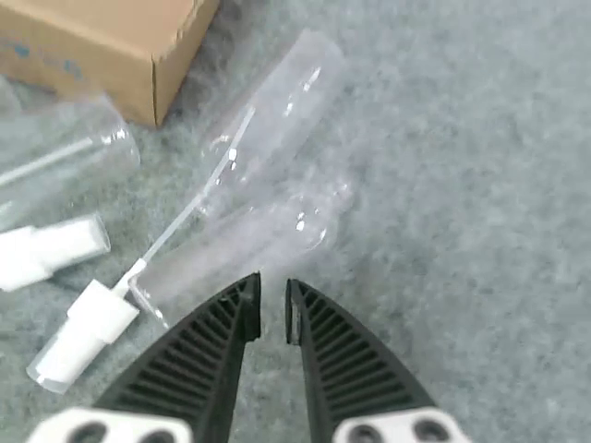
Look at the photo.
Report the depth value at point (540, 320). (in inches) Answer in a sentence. I'd estimate 9.9 inches.
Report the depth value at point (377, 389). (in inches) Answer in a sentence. I'd estimate 3.4 inches.
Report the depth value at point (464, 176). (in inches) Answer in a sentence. I'd estimate 11.2 inches.
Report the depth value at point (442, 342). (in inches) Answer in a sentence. I'd estimate 8.9 inches.
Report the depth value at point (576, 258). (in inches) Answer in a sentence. I'd estimate 11.1 inches.
